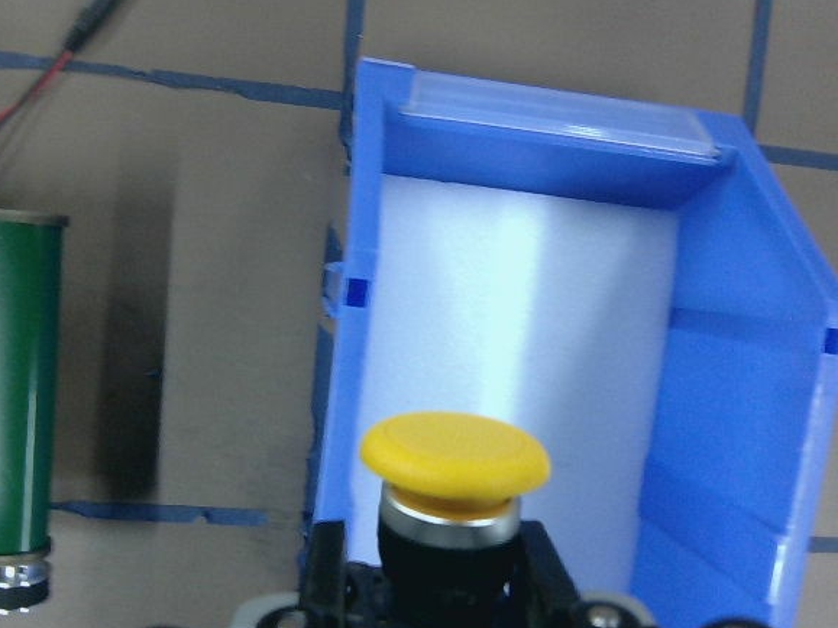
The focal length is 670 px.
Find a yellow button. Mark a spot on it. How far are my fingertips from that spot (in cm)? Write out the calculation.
Where the fingertips would meet: pixel (427, 562), depth ~ 16.0 cm
Yellow button: pixel (447, 456), depth ~ 14.4 cm
Ahead = object depth - fingertip depth = 14.4 - 16.0 = -1.6 cm
Right of the fingertips ~ 0.3 cm
Down from the fingertips ~ -2.8 cm
Straight-line distance = sqrt(ahead**2 + right**2 + down**2) = sqrt((-1.6)**2 + 0.3**2 + (-2.8)**2) = 3.2 cm
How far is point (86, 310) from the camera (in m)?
0.366
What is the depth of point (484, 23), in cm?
37.8
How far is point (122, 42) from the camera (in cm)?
35.8
